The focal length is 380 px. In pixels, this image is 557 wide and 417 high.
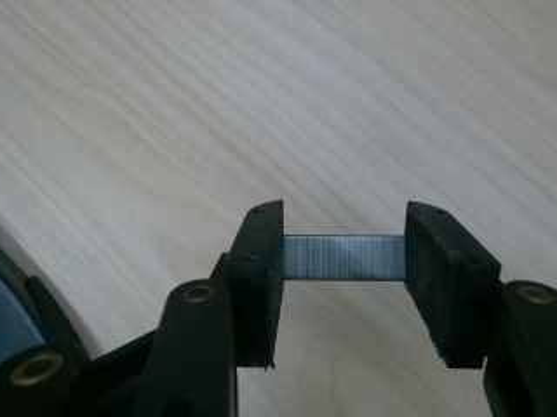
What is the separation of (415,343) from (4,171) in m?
0.192

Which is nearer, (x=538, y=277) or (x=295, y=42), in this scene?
(x=538, y=277)

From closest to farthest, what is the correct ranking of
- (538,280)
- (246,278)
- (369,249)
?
(246,278) → (369,249) → (538,280)

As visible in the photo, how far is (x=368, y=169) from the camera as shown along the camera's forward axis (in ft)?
0.529

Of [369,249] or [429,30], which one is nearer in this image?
[369,249]

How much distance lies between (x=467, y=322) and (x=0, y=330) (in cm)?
16.4

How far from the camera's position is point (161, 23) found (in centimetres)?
18.1

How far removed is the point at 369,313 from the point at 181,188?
96 millimetres

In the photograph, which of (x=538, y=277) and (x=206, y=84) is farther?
(x=206, y=84)

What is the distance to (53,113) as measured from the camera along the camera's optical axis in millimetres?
179

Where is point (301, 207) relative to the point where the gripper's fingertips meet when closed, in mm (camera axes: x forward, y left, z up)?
(51, 9, 9)

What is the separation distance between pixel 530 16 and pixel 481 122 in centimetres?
5.7

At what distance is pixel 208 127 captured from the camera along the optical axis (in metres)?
0.171

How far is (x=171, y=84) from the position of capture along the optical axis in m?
0.176

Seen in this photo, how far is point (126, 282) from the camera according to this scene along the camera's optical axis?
0.165m

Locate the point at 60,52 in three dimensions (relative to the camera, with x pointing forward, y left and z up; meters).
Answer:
(0.183, 0.100, 0.072)

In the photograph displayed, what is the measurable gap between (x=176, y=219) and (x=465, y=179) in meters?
0.125

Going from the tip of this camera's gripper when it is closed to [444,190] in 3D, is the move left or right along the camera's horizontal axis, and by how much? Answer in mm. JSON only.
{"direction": "right", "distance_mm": 52}

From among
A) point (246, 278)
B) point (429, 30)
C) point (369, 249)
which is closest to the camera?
point (246, 278)

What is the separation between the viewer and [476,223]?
0.152 m

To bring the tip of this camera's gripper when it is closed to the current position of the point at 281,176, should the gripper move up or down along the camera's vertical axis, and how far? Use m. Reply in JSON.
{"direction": "up", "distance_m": 0.023}

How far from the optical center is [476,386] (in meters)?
0.143

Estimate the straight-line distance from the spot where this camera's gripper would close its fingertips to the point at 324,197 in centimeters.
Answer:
5.2

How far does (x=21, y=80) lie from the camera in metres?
0.183

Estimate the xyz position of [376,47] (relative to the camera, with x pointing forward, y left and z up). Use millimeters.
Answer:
(169, -45, 73)

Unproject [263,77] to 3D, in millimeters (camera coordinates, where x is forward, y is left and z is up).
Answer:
(172, 6, 60)

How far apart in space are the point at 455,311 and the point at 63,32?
20.4 centimetres
